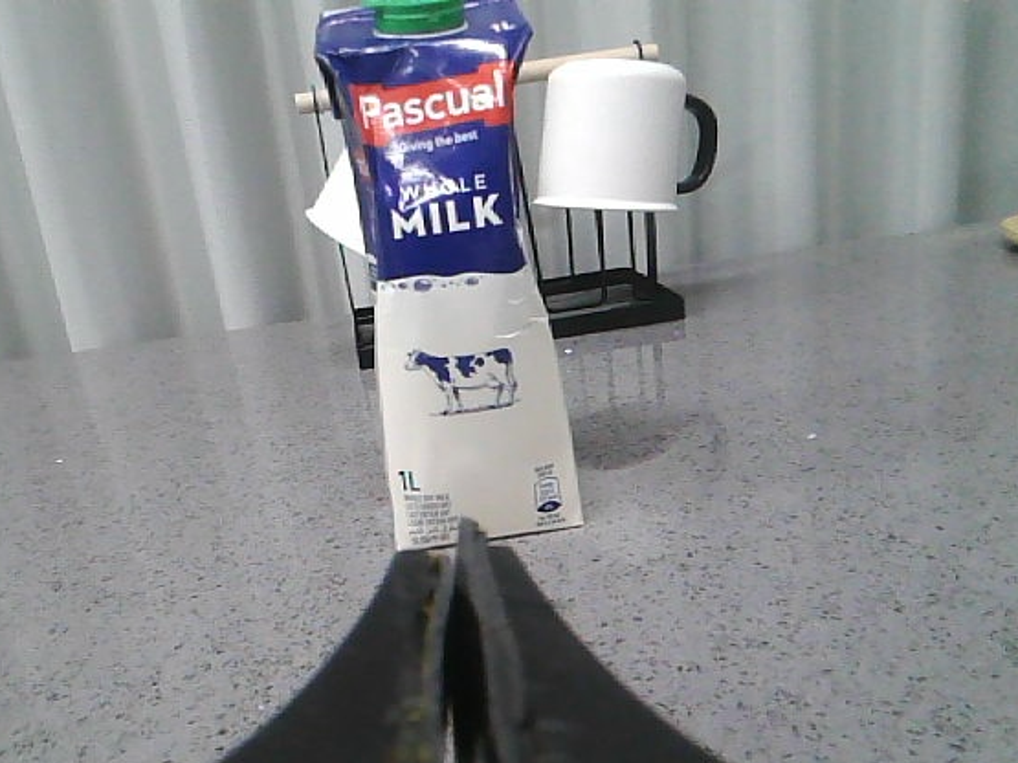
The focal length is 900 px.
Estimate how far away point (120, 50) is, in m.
0.699
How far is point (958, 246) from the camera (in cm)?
73.3
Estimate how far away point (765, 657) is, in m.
0.268
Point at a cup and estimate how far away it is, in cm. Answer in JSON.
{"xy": [615, 109], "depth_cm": 54.1}
